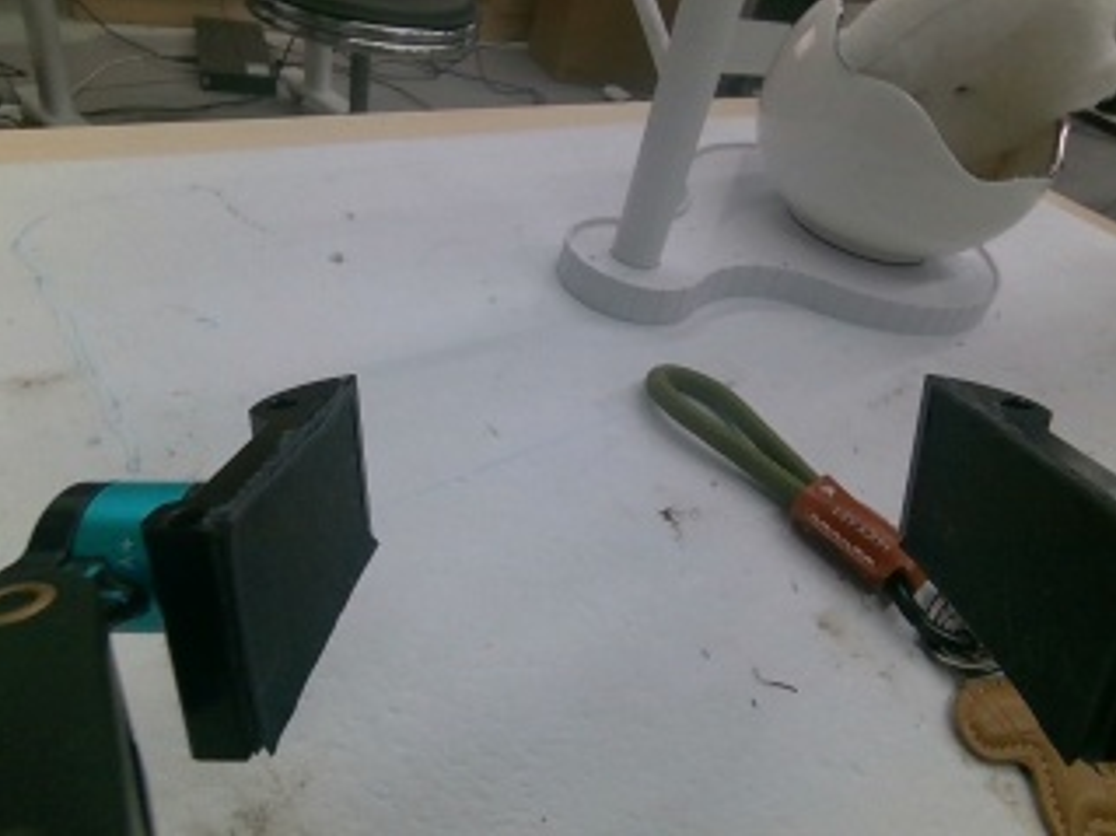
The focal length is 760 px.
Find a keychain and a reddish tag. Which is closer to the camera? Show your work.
Keychain: pixel (1103, 799), depth ≈ 17.2 cm
Reddish tag: pixel (841, 526), depth ≈ 21.3 cm
Compare the depths: 17.2 < 21.3
Closer to the camera: keychain
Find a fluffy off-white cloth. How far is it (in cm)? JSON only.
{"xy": [1005, 61], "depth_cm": 30.4}
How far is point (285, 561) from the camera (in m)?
0.077
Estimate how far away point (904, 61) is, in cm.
29.5
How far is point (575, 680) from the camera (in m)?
0.171
